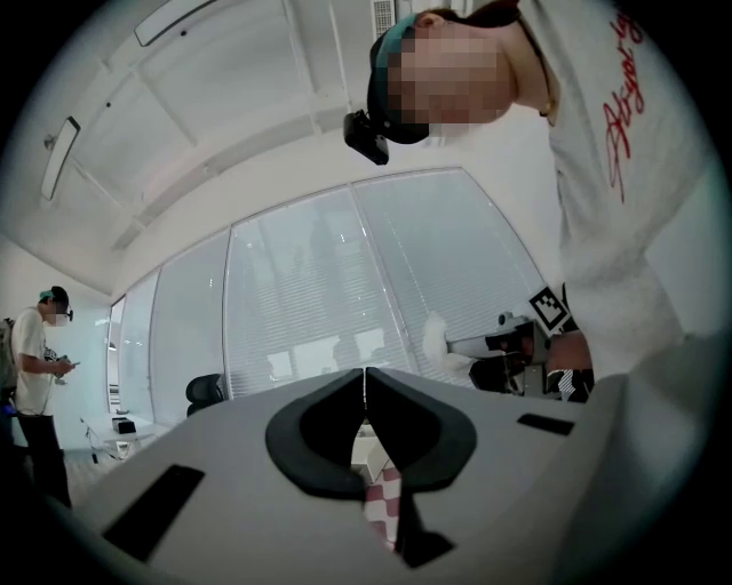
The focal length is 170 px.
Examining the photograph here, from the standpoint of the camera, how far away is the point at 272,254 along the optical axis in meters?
1.14

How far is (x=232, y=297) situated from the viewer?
3.422 feet

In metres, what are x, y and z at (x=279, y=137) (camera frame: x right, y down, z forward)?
(-1.037, -1.864, 1.575)

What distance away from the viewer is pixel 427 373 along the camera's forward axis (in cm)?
81.5

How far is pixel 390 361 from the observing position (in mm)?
854

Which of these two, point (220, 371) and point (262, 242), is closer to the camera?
point (220, 371)

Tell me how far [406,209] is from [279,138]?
1.90 meters

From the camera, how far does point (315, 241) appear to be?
3.752 ft

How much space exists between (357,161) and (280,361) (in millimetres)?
1760

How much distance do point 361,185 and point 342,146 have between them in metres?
0.73

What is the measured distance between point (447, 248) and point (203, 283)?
1876 mm

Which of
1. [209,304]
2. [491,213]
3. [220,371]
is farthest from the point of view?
[491,213]

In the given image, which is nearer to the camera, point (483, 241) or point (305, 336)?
point (305, 336)

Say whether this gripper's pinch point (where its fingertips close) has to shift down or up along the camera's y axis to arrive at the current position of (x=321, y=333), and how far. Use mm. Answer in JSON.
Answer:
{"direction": "down", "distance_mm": 192}

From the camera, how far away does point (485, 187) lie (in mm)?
1246

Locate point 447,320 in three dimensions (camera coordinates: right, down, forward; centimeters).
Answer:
(46.8, 17.5, 90.5)

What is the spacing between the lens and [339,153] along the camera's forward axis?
148.7 cm

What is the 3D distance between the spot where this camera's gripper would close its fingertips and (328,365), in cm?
86.2

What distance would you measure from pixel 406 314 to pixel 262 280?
0.96 m

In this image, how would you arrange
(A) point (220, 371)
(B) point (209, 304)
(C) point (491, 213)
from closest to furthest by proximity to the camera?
(A) point (220, 371)
(B) point (209, 304)
(C) point (491, 213)

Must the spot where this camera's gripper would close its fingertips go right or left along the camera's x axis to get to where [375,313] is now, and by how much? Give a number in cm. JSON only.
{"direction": "right", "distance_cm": 5.5}

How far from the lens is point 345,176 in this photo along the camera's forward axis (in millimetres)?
1346

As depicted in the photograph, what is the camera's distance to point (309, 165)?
1.46 metres

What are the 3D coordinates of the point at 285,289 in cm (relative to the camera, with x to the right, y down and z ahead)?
(-50.1, 0.2, 103.7)

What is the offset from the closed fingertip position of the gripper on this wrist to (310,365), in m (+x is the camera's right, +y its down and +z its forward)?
(-0.302, 0.361, 0.765)

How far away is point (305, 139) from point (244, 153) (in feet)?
2.66

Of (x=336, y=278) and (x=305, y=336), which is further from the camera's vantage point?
(x=336, y=278)
